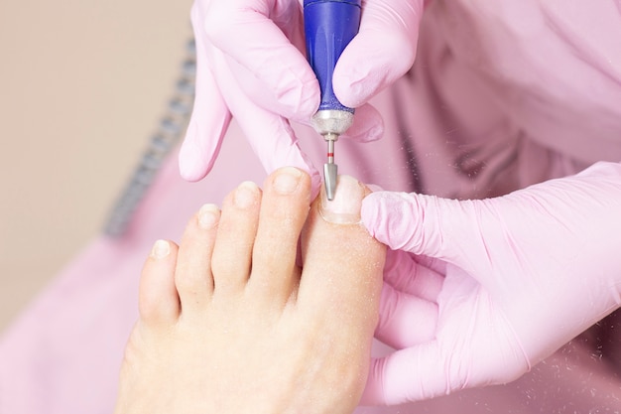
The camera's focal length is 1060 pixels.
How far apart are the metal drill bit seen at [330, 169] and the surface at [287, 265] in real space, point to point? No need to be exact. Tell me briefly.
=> Looks like 48 millimetres.
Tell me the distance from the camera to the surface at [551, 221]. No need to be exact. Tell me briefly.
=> The depth is 337 millimetres.
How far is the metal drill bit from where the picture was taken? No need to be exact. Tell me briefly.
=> The depth is 339 millimetres.
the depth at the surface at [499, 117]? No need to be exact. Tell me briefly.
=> It's roughly 393 millimetres from the lens.
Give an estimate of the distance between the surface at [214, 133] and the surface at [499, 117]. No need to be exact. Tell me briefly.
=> ~105 millimetres
